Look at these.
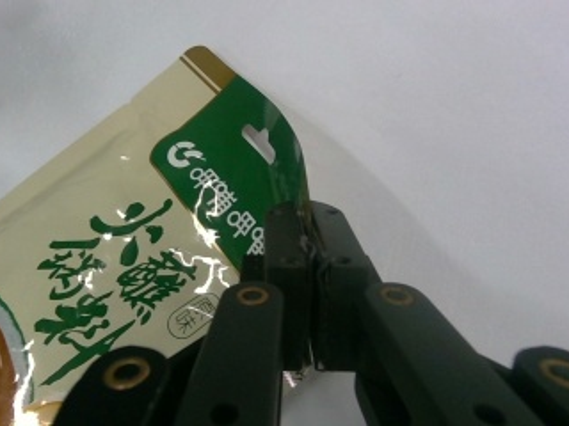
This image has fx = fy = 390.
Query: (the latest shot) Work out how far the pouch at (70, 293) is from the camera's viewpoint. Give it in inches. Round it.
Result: 5 inches
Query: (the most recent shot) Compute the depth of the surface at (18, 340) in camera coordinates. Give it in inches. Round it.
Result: 4 inches
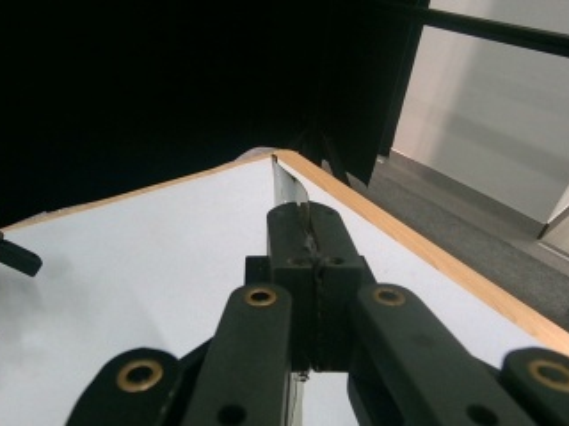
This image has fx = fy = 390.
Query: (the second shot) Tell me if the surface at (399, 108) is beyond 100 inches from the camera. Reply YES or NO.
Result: NO
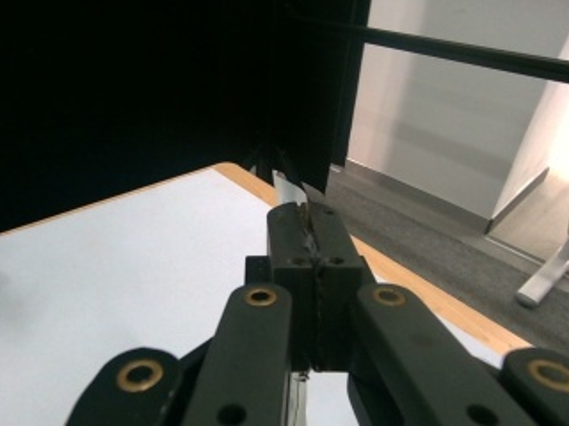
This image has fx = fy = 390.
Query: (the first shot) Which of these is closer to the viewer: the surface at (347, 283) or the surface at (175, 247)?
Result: the surface at (347, 283)
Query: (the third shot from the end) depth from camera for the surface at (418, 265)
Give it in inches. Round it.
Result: 5 inches
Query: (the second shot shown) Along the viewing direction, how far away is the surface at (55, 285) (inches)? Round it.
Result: 15 inches
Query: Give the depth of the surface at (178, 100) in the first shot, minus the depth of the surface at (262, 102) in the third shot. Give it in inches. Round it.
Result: -55 inches
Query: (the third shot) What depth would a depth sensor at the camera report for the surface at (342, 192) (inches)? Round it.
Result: 73 inches
